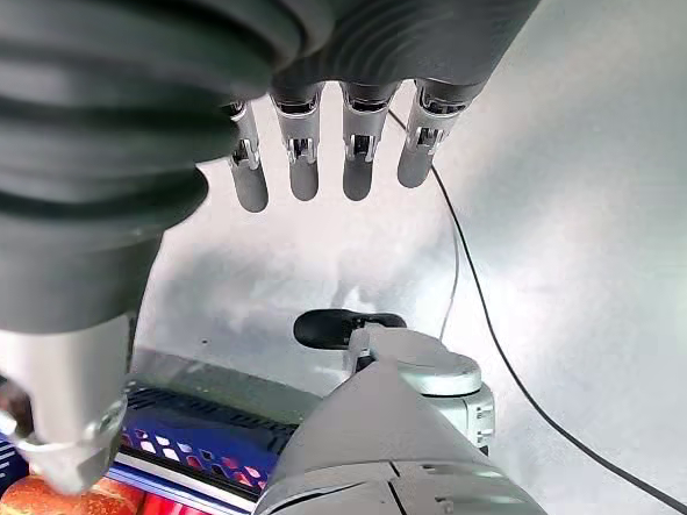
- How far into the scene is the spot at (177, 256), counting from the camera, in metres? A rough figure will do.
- 0.62 m, roughly.
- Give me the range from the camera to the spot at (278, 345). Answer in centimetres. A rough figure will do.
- 62 cm or so.
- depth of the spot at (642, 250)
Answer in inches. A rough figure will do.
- Close to 24 in.
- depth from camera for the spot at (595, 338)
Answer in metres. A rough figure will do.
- 0.61 m from the camera.
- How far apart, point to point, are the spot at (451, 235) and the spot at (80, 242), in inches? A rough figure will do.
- Around 24 in.
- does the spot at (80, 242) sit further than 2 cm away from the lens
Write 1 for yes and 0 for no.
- 1
